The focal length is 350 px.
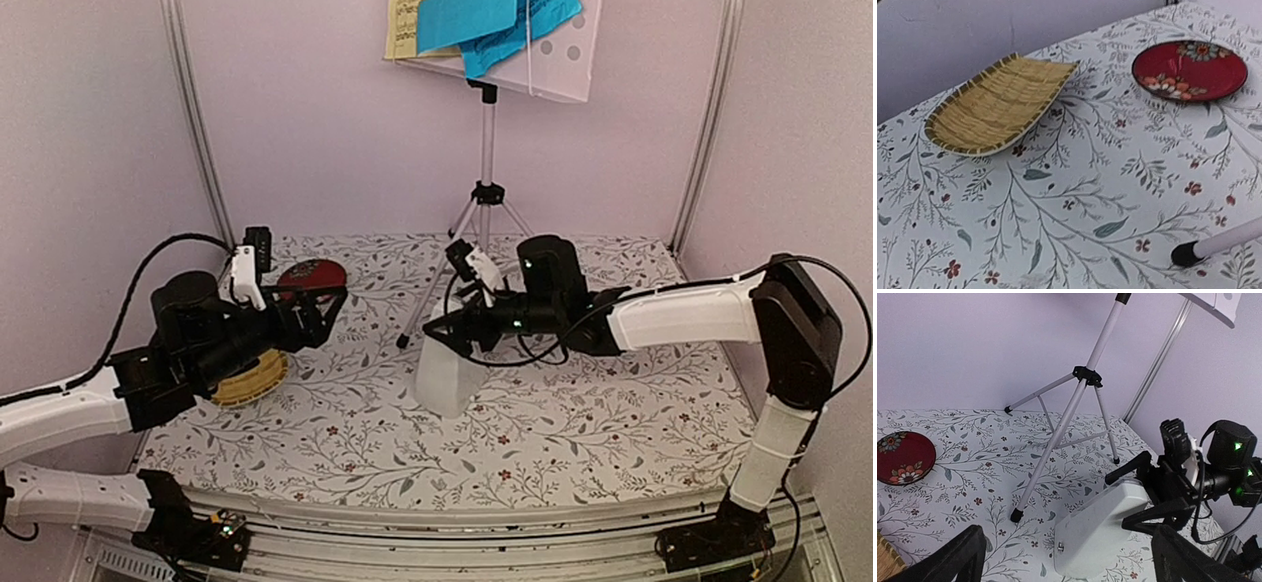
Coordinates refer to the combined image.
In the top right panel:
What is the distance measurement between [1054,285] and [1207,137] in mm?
230

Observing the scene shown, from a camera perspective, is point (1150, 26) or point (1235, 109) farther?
point (1150, 26)

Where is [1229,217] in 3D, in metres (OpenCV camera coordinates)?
(0.146, 0.066, 0.287)

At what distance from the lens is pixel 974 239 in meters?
0.331

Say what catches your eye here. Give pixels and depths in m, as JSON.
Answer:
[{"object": "red dish", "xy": [1190, 71], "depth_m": 0.451}, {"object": "bamboo tray", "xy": [1000, 103], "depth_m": 0.481}]

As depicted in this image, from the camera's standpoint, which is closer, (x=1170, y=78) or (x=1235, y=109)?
(x=1235, y=109)

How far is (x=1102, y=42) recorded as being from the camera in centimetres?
57.7

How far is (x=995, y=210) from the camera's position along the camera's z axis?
35.4 centimetres

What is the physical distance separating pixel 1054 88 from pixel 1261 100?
269mm

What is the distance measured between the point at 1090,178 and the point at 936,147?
23.2 cm

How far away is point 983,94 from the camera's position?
495mm

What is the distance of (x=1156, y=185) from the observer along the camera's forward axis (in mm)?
333

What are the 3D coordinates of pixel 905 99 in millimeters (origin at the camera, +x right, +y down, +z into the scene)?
(-316, -89, 611)

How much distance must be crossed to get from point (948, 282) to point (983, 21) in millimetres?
461

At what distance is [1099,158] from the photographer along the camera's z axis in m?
0.377

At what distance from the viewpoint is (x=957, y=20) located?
0.571m

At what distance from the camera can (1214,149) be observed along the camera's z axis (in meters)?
0.349

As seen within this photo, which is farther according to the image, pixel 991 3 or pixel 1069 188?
pixel 991 3
